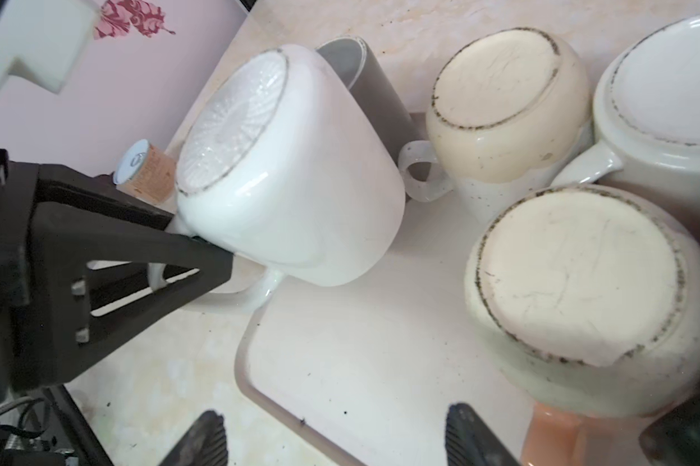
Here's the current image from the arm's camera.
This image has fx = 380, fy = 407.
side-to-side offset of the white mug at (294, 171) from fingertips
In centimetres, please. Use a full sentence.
Taken left-right from the claw, the white mug at (294, 171) is located 1.3cm left.
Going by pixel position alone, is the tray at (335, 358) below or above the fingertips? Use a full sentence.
In the 2D image, the tray at (335, 358) is above the fingertips.
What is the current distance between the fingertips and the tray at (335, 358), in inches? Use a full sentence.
The tray at (335, 358) sits 7.9in from the gripper's fingertips.
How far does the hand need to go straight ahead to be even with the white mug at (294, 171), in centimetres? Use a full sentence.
Along where the gripper points, the separation between its tips and the white mug at (294, 171) is 7.2cm.
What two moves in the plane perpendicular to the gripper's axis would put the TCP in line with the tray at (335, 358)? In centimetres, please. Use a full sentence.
The sideways and vertical offset from the gripper's axis to the tray at (335, 358) is 0.5cm right and 13.6cm down.
